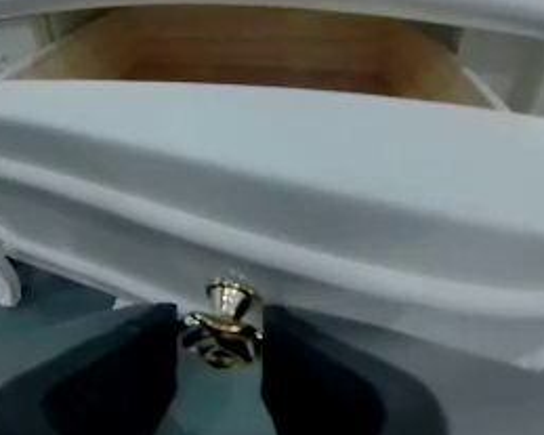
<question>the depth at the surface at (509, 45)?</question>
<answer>around 19.3 cm</answer>
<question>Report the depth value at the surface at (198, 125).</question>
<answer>around 8.2 cm</answer>
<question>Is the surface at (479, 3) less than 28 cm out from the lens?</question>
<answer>yes</answer>
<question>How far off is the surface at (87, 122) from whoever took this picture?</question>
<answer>around 8.1 cm</answer>
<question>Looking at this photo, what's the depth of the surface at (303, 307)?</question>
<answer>around 10.1 cm</answer>
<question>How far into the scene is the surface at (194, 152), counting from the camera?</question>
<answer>around 7.9 cm</answer>
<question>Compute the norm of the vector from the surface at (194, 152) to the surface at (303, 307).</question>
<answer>around 5.8 cm</answer>
